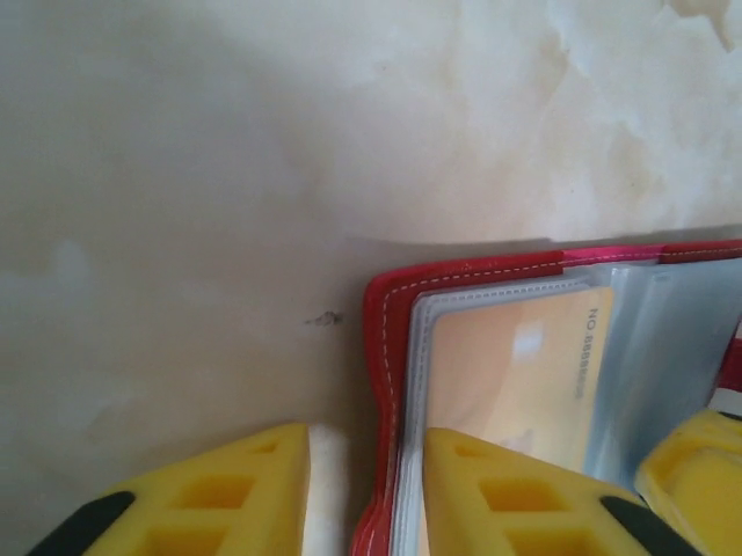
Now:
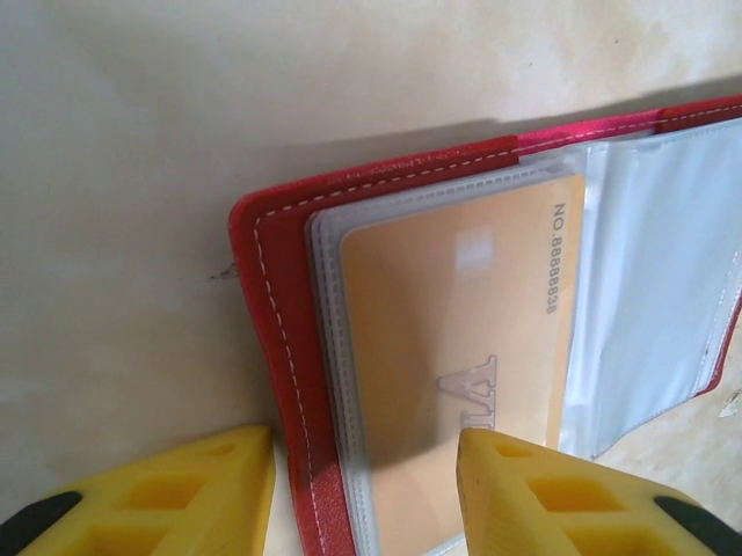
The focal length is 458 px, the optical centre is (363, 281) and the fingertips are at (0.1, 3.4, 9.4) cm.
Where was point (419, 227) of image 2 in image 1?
[491, 316]
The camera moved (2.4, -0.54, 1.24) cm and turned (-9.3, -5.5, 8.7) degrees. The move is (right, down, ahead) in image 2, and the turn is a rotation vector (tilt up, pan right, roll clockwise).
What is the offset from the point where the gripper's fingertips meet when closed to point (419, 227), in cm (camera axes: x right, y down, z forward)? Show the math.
Same point in image 1: (491, 316)
Lens distortion: small
Corrected for the turn = (491, 316) rotated by (9.3, 5.5, -8.7) degrees = (539, 218)
Disparity in x = 539 - 419 = 120 px
Pixels from centre = 539 - 363 = 176 px
Depth = (focal length · move right - pixels from centre · move ahead) / disparity = (458 · 2.4 - 176 · 1.24) / 120 = (1099.2 - 218.24) / 120 = 880.96 / 120 = 7.3 cm
Right of the camera = (x - centre x) · depth / focal length = (419 - 363) · 7.3 / 458 = 0.9 cm
Down from the camera = (y - centre y) · depth / focal length = (227 - 281) · 7.3 / 458 = -0.9 cm
From the fingertips = (right, down, depth) - fingertips = (0.9, -0.9, 7.3) - (0.1, 3.4, 9.4) = (0.8, -4.3, -2.1) cm
Between the fingers? no
